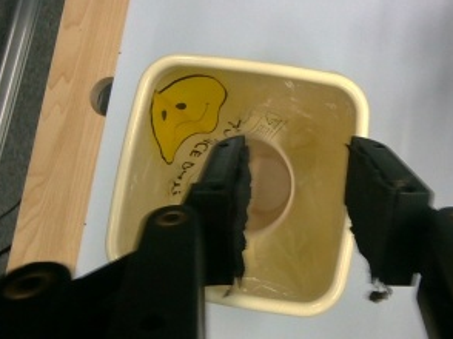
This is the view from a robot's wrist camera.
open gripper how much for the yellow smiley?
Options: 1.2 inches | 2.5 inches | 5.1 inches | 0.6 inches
2.5 inches
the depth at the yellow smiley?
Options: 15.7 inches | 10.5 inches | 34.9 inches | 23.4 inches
10.5 inches
